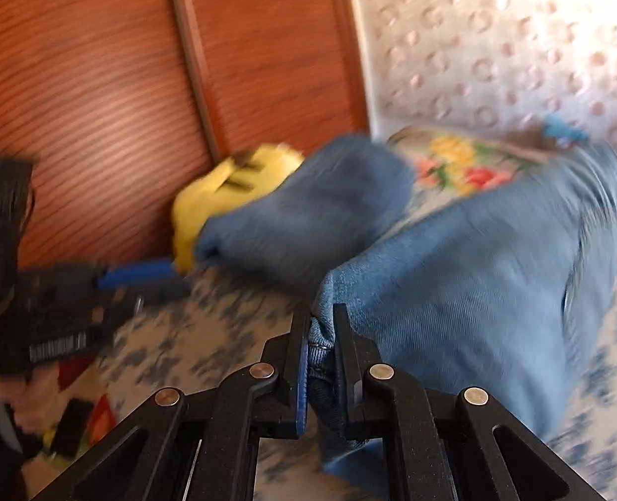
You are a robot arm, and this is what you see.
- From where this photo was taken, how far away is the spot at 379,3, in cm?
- 154.4 centimetres
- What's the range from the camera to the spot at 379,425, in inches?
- 2.5 inches
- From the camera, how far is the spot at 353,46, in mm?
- 1062 millimetres
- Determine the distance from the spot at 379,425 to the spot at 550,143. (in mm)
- 1910 millimetres
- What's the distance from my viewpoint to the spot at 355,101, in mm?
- 1192 millimetres
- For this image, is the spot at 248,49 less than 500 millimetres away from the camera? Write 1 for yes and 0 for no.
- 0
